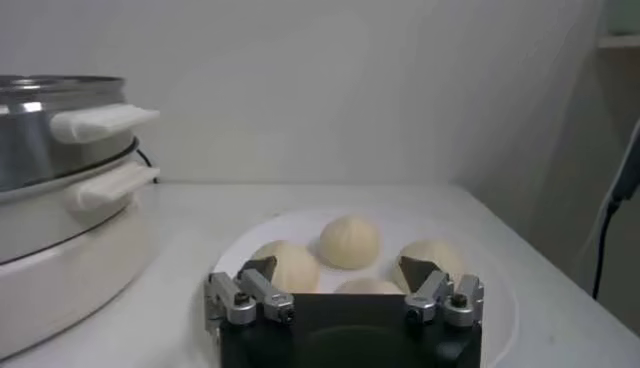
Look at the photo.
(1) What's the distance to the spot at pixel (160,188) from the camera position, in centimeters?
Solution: 63.7 cm
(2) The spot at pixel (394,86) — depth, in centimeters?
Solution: 58.9 cm
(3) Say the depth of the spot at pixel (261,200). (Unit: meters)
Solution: 0.619 m
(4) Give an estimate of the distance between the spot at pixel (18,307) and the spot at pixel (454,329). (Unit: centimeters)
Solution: 33.4 cm
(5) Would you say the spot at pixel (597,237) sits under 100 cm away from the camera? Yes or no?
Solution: Yes
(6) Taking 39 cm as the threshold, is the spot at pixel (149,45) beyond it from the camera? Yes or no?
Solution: Yes
